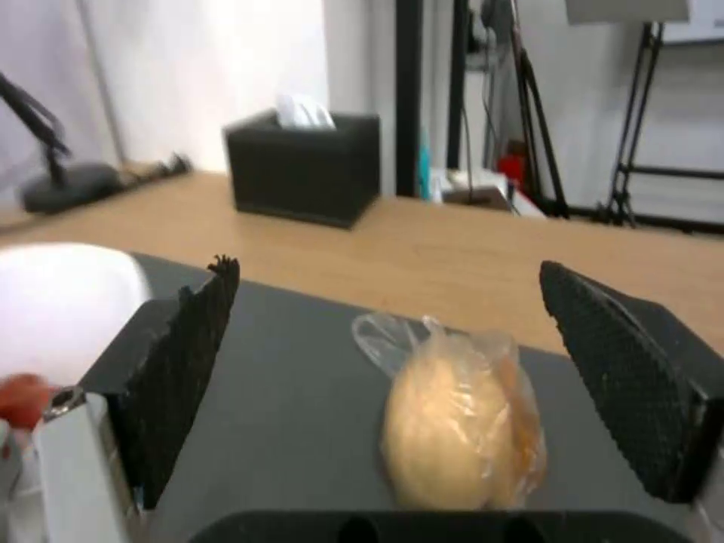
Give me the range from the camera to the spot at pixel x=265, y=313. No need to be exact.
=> 360 millimetres
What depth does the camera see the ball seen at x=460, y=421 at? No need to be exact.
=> 186 millimetres
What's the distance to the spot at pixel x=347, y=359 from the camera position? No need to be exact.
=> 306 millimetres
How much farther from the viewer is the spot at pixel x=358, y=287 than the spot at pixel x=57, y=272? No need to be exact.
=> 129 millimetres
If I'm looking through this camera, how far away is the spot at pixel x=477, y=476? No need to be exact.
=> 181 millimetres
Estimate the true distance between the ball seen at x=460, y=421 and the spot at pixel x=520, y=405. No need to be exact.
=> 38 millimetres
